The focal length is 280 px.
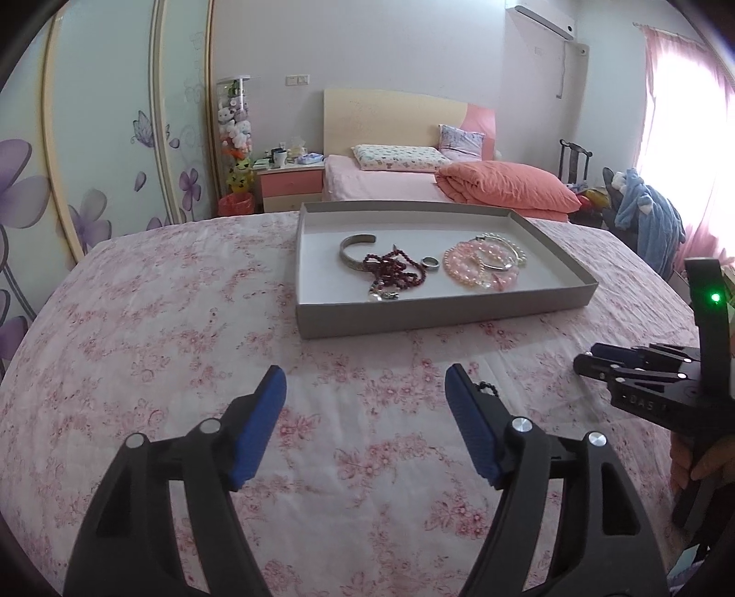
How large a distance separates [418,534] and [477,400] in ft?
0.30

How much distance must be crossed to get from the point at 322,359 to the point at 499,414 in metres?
0.14

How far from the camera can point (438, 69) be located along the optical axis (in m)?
1.66

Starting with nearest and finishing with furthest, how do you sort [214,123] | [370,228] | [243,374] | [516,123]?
1. [243,374]
2. [370,228]
3. [214,123]
4. [516,123]

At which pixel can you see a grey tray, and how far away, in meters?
(441,317), 0.221 meters

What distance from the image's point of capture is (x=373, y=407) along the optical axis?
172 mm

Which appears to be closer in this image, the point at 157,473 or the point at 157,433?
the point at 157,473

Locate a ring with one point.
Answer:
(431,262)

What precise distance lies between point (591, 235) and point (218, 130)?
2.23 metres

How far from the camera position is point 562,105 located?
1888mm

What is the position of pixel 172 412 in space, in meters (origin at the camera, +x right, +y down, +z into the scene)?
(-0.134, 0.077, 0.150)

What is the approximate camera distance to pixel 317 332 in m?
0.21

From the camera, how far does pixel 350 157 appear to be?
6.255 ft

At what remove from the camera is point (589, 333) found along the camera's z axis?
23.1 cm

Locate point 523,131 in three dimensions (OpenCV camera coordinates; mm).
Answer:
(1544, -1651, 2087)

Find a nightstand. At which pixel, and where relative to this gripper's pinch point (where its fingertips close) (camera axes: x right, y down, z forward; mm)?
(290, 186), offset (-525, -816, 1660)

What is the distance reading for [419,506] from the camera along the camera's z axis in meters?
0.12

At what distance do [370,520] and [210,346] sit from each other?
17.1cm

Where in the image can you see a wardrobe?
(92, 138)

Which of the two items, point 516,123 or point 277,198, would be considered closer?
point 277,198

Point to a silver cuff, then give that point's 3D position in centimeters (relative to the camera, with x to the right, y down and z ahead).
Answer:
(352, 248), at (-1.6, -5.9, 32.0)

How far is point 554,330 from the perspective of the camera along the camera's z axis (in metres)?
0.23

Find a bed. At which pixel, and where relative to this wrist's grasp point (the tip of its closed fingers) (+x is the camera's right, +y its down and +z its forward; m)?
(414,184), offset (0.277, -0.704, 1.395)
